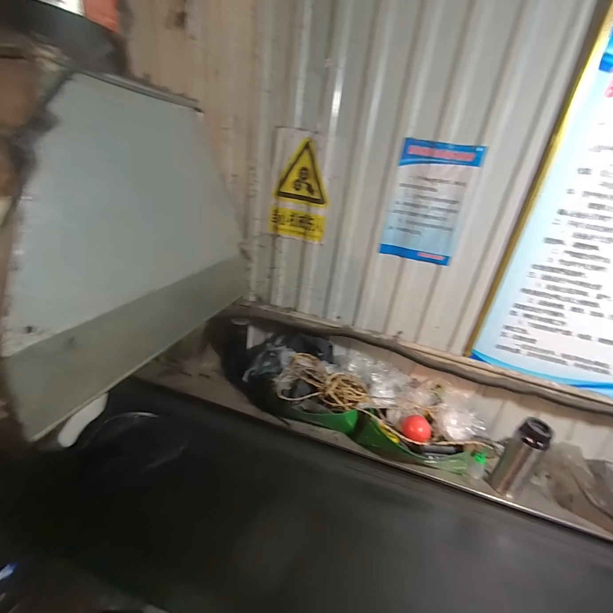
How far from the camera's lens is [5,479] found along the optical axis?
2.406ft

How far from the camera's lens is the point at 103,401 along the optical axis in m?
1.001

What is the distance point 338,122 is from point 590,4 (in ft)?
1.733

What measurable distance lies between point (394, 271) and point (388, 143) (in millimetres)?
350

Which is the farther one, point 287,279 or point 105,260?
point 287,279

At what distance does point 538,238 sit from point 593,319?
28.1 centimetres

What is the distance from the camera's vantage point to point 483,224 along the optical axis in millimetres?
814

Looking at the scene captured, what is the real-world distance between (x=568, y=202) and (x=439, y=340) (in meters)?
0.474

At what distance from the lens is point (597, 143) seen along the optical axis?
2.236 feet

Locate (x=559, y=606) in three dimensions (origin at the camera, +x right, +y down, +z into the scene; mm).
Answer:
(605, 717, 735)

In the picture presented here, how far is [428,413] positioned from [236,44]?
3.854 ft

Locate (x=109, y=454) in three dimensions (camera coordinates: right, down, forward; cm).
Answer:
(-52.4, 39.3, 81.8)

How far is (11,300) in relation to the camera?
1.044 feet

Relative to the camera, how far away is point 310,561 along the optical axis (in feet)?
3.005

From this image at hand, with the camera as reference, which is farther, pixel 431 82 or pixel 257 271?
pixel 257 271

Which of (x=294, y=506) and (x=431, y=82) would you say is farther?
(x=294, y=506)

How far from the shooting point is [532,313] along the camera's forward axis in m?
0.868

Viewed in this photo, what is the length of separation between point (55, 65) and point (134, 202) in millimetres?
166

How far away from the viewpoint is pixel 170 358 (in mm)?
1174

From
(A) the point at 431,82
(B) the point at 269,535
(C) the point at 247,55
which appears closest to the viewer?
(A) the point at 431,82

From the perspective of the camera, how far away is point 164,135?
0.499 metres

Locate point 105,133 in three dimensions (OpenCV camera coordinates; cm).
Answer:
(-26.4, -22.7, 40.5)

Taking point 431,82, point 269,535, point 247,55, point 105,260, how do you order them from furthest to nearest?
point 269,535, point 247,55, point 431,82, point 105,260
